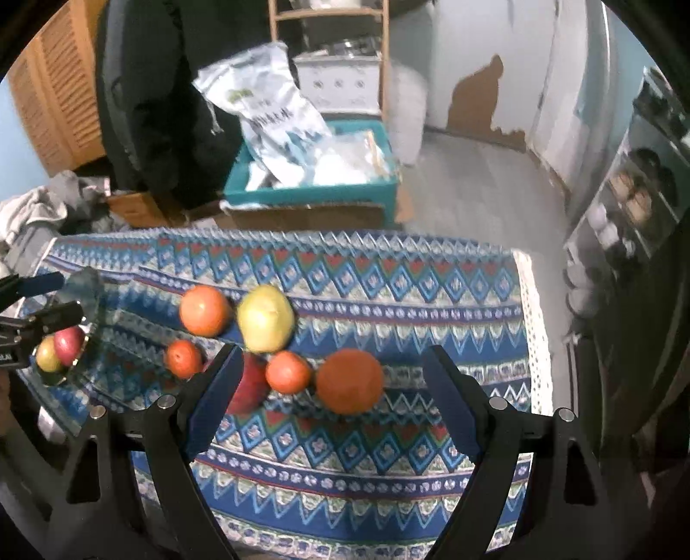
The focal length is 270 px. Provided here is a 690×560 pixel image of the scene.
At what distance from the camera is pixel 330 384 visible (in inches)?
9.27

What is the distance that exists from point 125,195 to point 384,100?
3.278ft

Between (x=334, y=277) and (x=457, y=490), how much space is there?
0.302 m

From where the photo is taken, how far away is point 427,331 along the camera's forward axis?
0.996ft

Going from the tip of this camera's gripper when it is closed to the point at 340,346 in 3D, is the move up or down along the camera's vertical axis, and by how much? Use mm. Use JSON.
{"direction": "down", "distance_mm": 44}

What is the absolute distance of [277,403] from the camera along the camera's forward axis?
0.270 metres

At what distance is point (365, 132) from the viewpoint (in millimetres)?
426

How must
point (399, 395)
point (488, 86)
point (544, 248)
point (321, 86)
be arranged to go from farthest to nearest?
point (488, 86)
point (544, 248)
point (321, 86)
point (399, 395)

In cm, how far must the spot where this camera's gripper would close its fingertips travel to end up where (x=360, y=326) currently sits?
19.1

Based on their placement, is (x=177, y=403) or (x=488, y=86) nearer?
(x=177, y=403)

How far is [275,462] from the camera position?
8.90 inches

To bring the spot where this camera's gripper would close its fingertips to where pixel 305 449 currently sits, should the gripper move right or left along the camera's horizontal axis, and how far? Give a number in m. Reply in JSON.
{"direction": "left", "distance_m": 0.031}

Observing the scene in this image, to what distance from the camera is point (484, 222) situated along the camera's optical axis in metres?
0.909

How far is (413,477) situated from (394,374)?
0.121 meters

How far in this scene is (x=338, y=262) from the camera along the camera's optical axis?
352 mm

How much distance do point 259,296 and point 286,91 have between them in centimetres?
50.8

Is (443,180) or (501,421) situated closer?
(501,421)

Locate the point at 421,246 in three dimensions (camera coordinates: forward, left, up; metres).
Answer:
(0.347, -0.119, 0.044)

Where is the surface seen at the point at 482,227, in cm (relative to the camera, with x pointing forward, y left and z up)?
(89.3, -56.8, 19.7)

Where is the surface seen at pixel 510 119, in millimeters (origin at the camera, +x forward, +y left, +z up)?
(1122, -1064, 956)

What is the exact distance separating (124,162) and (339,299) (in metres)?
0.754

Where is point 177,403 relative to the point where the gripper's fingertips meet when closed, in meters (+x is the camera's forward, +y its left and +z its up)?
(-0.060, 0.052, -0.004)

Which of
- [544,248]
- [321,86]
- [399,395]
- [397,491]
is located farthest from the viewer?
[544,248]

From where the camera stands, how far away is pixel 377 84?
1.767ft

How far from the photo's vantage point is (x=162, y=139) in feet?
1.623

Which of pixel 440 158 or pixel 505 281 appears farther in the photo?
pixel 440 158

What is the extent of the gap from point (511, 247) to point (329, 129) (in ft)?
2.498
